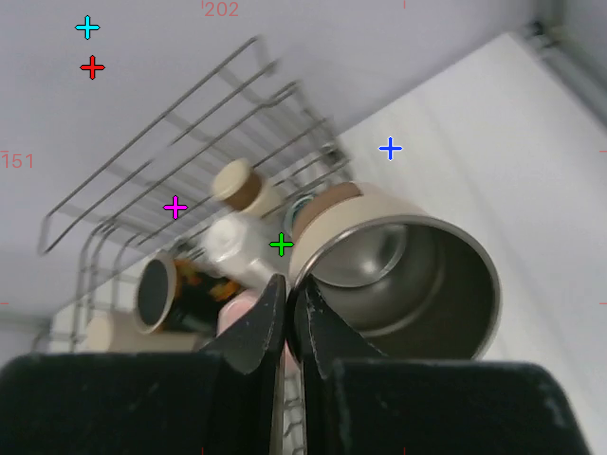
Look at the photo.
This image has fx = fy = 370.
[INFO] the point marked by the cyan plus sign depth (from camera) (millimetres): 406
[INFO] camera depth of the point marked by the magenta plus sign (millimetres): 640
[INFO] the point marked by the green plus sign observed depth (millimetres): 459
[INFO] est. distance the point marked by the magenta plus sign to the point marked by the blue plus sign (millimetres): 369
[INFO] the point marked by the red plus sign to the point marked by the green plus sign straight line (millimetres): 312
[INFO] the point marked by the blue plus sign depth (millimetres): 553
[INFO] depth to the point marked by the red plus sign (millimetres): 444
